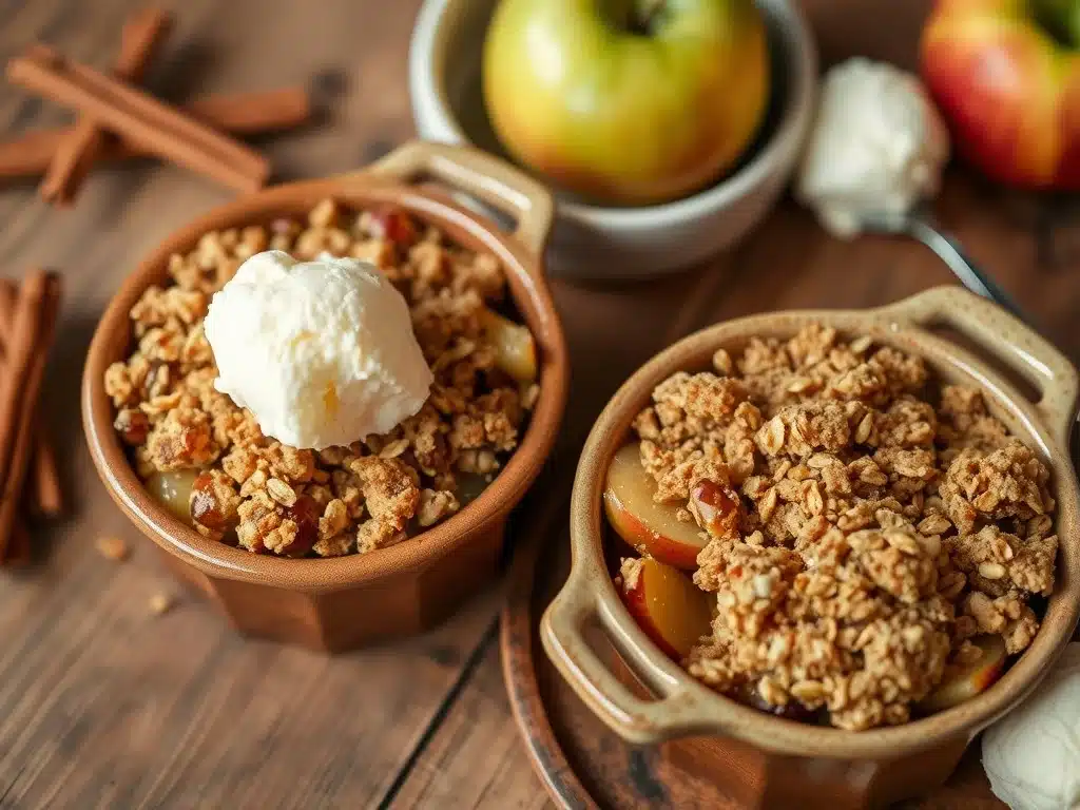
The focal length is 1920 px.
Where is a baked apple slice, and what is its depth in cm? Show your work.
Position in the image: (648, 514)
Edge pixels: (611, 465), (691, 571)
Size in pixels = √((691 − 611)² + (571 − 465)²) = 133 px
True size ≈ 3.1 cm
Distance from the camera = focal length × true size / size in pixels = 1920 × 3.1 / 133 = 44.8 cm
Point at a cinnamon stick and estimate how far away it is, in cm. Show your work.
Position in the image: (139, 117)
Edge pixels: (14, 58), (265, 179)
Size in pixels = √((265 − 14)² + (179 − 58)²) = 279 px
True size ≈ 8.0 cm
Distance from the camera = focal length × true size / size in pixels = 1920 × 8.0 / 279 = 55.1 cm
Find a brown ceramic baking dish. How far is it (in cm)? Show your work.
Position in the image: (415, 560)
Edge pixels: (259, 634), (476, 150)
Size in pixels = √((476 − 259)² + (634 − 150)²) = 530 px
True size ≈ 13.0 cm
Distance from the camera = focal length × true size / size in pixels = 1920 × 13.0 / 530 = 47.1 cm
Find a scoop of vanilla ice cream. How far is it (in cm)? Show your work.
Position in the image: (315, 350)
Edge pixels: (214, 299), (423, 400)
Size in pixels = √((423 − 214)² + (400 − 299)²) = 232 px
True size ≈ 5.4 cm
Distance from the camera = focal length × true size / size in pixels = 1920 × 5.4 / 232 = 44.7 cm
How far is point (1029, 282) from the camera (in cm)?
53.9
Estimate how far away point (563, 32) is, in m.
0.504
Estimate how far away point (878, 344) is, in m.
0.471
